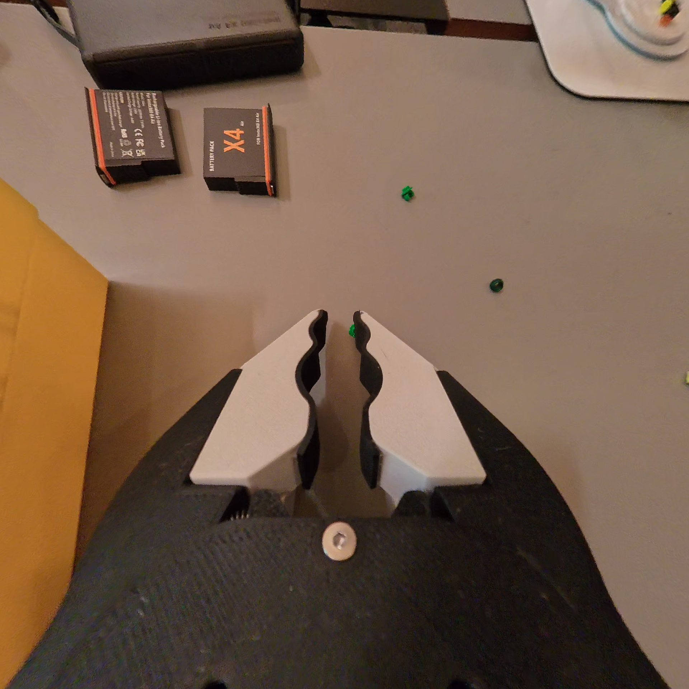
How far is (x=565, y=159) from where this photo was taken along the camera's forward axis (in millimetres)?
219

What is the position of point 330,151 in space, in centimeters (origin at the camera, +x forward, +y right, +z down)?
(19.2, -0.9, -12.8)

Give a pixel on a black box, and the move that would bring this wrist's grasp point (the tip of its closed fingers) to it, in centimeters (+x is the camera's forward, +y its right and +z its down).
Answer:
(186, 41), offset (1.7, -9.3, -16.4)

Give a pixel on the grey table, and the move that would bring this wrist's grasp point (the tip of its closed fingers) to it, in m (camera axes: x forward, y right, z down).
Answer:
(528, 388), offset (0.020, 0.109, 0.040)

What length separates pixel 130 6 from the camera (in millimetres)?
170

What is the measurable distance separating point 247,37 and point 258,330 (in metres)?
0.182

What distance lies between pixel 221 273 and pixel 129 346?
0.060 m

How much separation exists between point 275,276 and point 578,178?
23.6 centimetres

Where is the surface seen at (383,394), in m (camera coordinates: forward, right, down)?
(0.086, 0.012, 0.015)

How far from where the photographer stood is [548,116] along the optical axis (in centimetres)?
22.7

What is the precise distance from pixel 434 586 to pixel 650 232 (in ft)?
0.970

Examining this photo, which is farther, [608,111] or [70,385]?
[608,111]

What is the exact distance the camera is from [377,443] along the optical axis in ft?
0.234

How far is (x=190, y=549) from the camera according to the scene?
0.049 meters

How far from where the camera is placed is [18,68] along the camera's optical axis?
17.5cm

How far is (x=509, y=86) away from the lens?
22.9 cm

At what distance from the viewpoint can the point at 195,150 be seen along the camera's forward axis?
0.179 meters

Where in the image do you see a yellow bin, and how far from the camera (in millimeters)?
[37, 373], 104 millimeters

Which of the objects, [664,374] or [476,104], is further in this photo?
[476,104]
